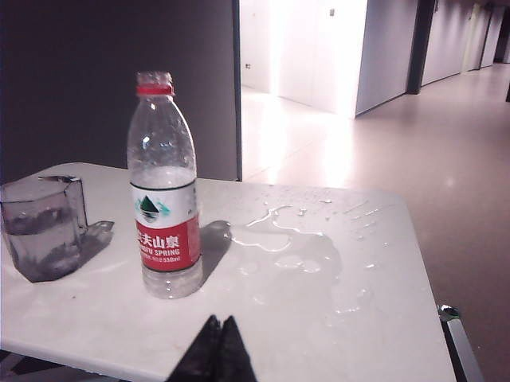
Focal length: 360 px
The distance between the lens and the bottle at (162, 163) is 12.9 inches.
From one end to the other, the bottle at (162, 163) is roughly 8.9 inches.
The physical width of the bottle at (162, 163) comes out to 2.3 inches.
